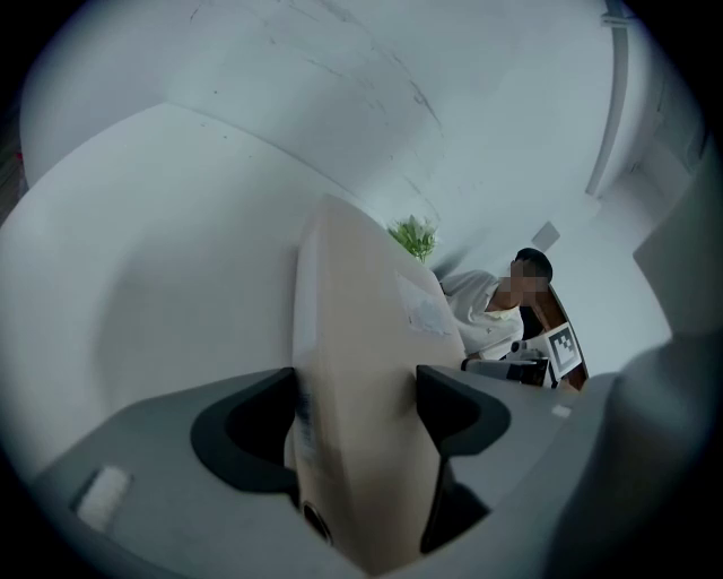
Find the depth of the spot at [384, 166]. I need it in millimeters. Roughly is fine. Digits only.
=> 392
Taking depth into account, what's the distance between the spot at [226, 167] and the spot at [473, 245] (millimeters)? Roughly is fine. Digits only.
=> 1136
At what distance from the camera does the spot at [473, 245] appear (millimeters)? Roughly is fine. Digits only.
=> 895
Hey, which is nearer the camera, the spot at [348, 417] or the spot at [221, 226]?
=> spot at [348, 417]
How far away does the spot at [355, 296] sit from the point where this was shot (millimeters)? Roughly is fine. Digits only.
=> 96
